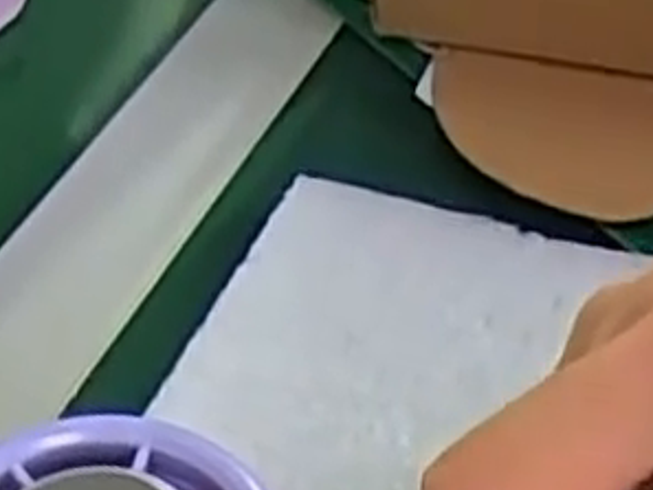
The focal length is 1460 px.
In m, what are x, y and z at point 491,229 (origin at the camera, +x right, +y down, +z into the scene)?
(0.037, -0.003, 0.327)

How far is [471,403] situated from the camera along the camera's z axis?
11.71 inches

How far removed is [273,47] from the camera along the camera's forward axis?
16.17 inches

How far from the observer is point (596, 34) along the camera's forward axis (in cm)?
37.8

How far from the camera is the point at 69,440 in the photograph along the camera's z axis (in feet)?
0.716

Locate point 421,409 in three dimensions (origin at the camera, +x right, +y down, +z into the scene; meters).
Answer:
(0.019, 0.033, 0.294)

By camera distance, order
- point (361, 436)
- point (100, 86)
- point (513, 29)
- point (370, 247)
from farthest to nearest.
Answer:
point (100, 86) > point (513, 29) > point (370, 247) > point (361, 436)

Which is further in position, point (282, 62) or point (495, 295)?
point (282, 62)

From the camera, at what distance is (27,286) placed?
0.335 meters

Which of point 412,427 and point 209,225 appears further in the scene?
point 209,225

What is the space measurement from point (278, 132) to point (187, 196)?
31 millimetres

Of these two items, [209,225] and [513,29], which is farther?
[513,29]

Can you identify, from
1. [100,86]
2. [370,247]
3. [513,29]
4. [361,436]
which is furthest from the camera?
[100,86]

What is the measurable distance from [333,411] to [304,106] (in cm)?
11.5

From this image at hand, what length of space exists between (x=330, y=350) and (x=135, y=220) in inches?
2.95

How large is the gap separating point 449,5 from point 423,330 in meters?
0.111

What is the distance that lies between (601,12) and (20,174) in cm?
50.5

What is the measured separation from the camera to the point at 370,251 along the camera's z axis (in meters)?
0.328

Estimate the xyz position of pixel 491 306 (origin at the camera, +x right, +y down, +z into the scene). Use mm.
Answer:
(35, 13, 314)

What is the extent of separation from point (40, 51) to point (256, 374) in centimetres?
53.1

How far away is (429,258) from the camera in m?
0.325

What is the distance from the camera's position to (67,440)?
218 mm

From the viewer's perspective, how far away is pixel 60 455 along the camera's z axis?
21.8 centimetres
